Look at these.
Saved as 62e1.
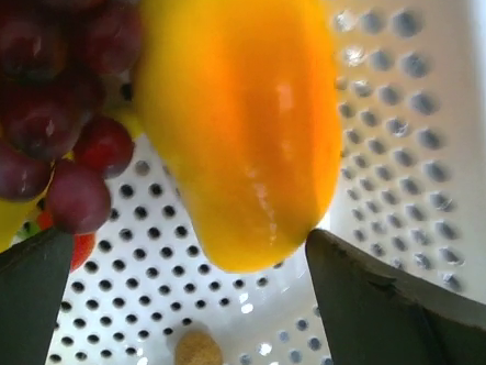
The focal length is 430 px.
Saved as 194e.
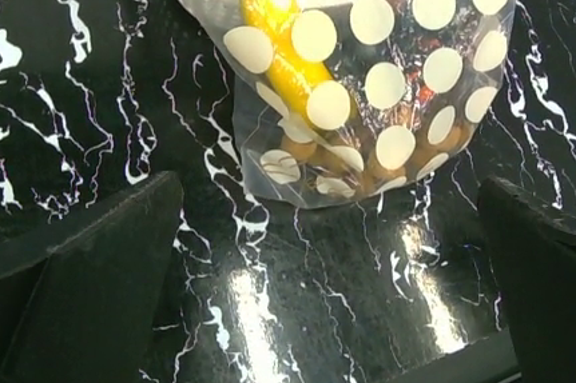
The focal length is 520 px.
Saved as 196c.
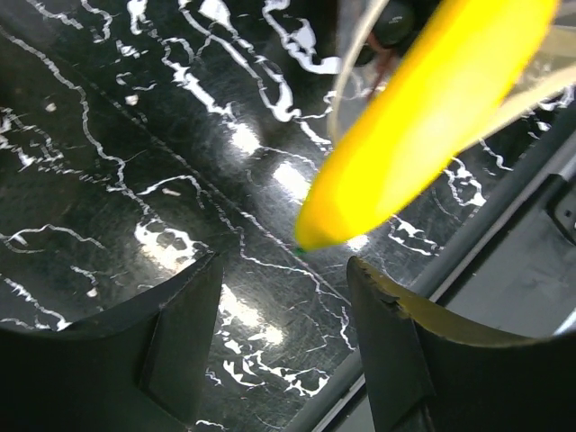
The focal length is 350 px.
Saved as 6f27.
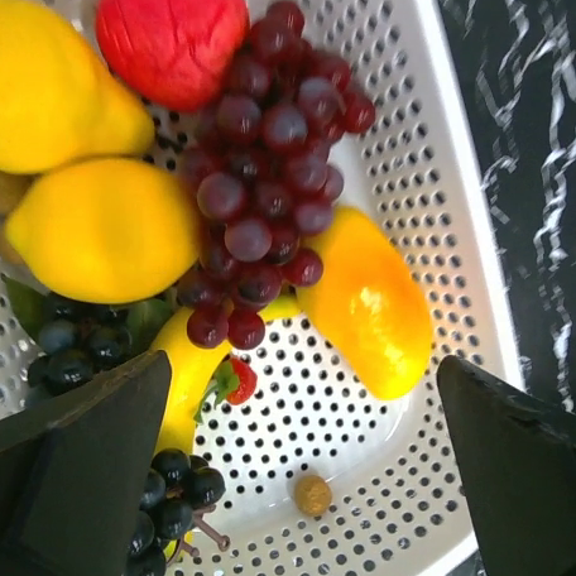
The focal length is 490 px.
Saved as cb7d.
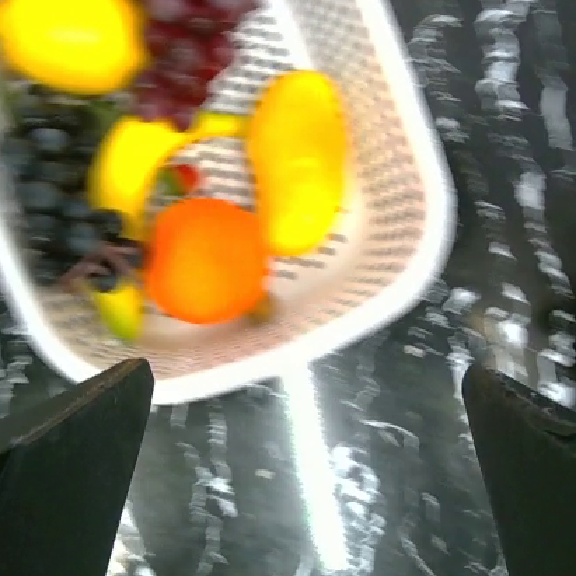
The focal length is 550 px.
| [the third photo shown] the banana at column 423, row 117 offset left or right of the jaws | 4 centimetres right. |
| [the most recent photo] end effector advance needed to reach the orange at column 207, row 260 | 13 centimetres. |
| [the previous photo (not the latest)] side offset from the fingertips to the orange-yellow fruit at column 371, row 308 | 3 centimetres right. |
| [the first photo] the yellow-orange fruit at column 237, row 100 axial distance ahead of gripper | 1 centimetre. |
